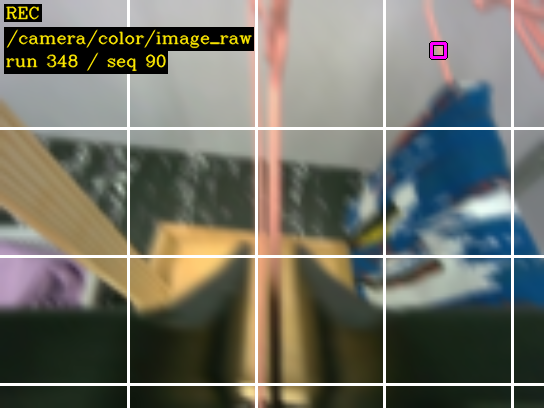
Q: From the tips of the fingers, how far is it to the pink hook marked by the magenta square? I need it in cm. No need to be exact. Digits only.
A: 41
